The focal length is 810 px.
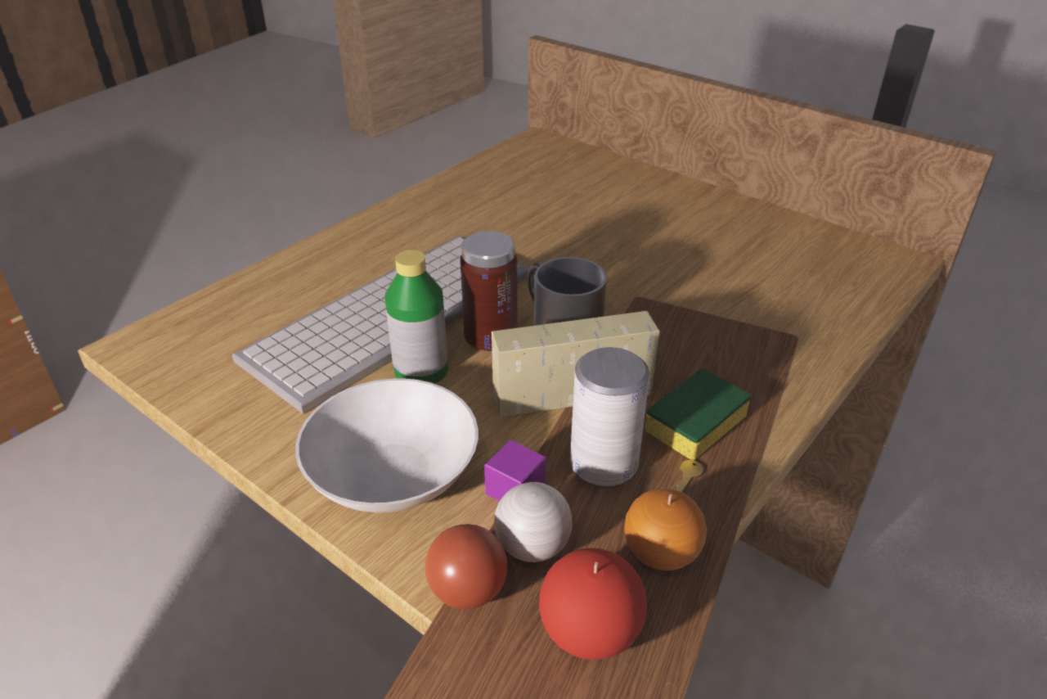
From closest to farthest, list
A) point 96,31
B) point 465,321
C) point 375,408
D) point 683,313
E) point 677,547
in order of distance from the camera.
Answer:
point 677,547
point 375,408
point 465,321
point 683,313
point 96,31

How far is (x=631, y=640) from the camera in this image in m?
0.60

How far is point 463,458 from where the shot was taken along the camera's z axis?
76.3 centimetres

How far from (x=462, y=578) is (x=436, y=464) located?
0.18 meters

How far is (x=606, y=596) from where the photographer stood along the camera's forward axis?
1.937 feet

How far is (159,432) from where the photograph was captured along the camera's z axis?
186.8 centimetres

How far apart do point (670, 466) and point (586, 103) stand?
2.525 ft

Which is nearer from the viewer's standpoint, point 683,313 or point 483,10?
point 683,313

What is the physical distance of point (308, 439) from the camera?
0.77m

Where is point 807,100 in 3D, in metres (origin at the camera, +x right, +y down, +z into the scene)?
(1.063, -0.932, 3.046)

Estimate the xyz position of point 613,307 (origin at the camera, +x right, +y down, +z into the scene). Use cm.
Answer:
(11.2, -5.2, 100.8)

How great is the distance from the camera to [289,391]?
2.822 ft

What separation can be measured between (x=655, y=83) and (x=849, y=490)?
75.3 cm

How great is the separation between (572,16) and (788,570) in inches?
100.07

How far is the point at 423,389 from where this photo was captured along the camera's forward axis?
0.82 meters

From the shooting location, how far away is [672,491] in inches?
27.06

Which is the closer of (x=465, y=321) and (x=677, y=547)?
(x=677, y=547)
